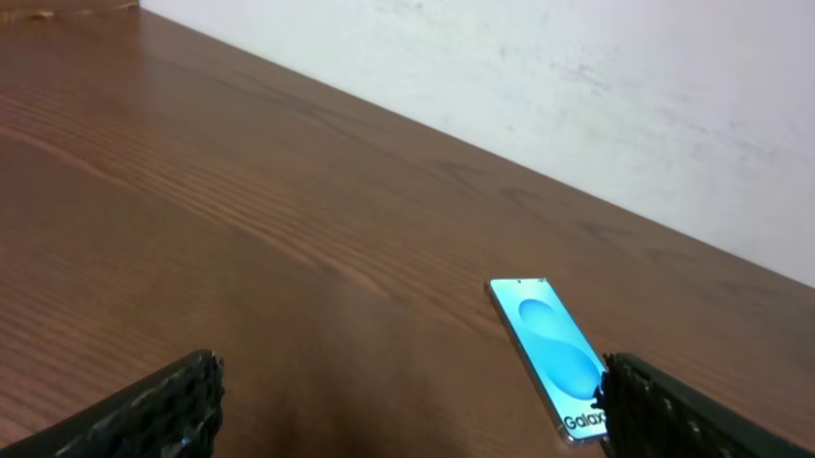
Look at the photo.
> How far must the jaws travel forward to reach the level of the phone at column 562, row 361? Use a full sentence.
Moving straight along its axis, the tool tip reaches the level of the phone at column 562, row 361 after 6.8 in.
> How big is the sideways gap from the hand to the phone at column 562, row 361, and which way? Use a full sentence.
With respect to the gripper tips, the lateral displacement of the phone at column 562, row 361 is 4.7 in right.
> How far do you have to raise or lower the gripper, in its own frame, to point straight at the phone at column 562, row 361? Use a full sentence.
In the tool frame, the vertical correction needed to align with the phone at column 562, row 361 is 6.4 in down.
